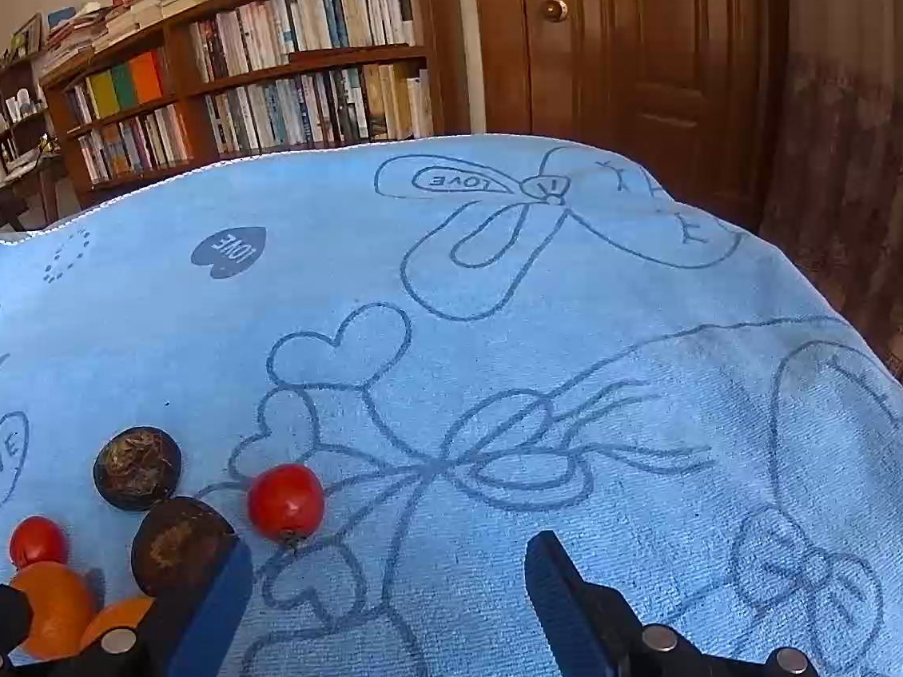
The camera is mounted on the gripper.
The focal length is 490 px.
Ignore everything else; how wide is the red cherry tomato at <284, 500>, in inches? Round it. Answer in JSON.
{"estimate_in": 1}

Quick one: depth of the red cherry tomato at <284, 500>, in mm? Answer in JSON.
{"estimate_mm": 164}

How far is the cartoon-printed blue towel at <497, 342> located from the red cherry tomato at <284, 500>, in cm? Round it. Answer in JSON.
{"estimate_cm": 13}

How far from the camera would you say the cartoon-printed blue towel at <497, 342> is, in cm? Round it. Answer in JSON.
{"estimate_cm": 24}

